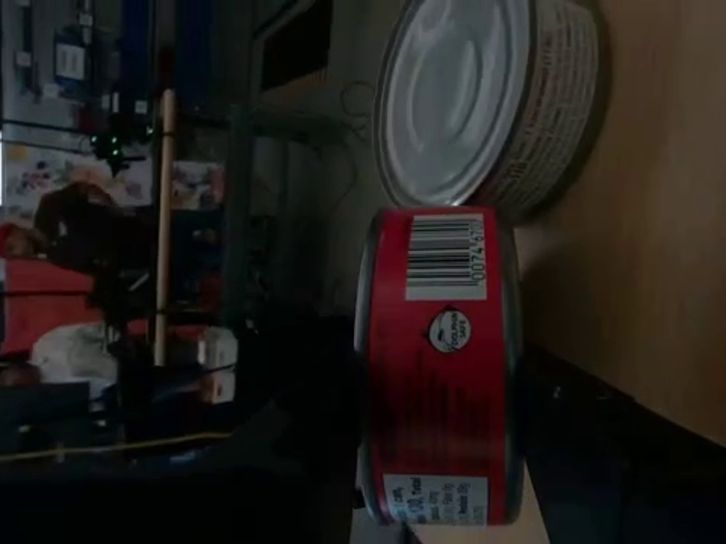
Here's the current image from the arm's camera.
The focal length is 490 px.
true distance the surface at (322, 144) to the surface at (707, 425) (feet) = 7.8
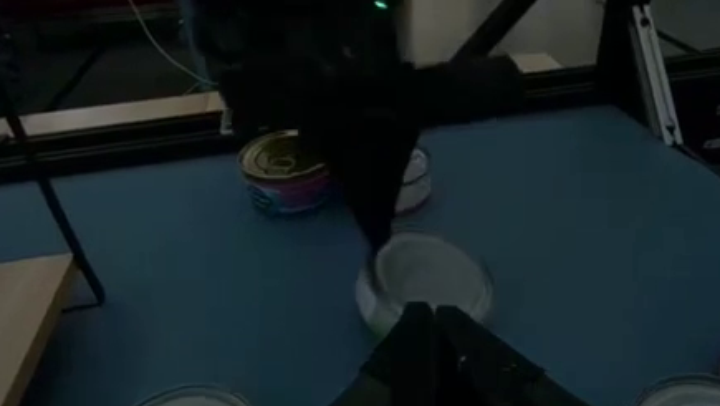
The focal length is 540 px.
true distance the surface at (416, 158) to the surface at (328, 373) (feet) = 0.7
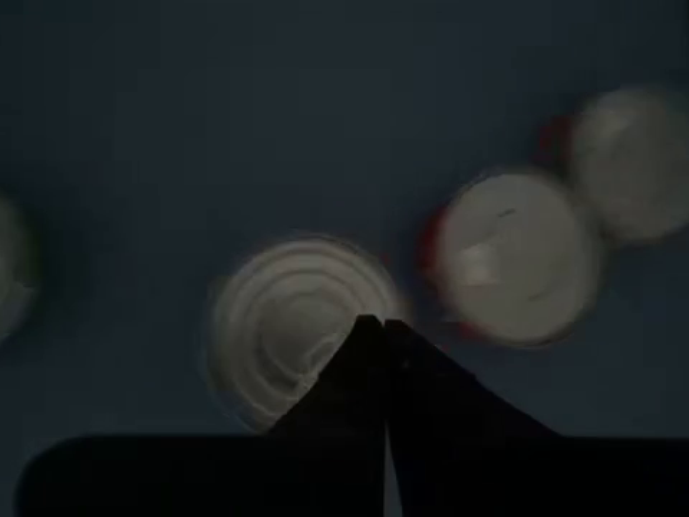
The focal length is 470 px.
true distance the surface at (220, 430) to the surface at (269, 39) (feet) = 0.6
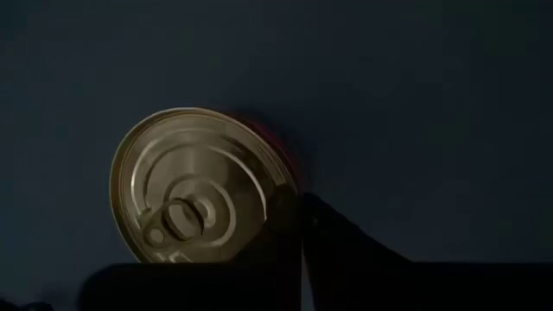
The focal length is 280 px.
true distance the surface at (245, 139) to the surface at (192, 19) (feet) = 0.2
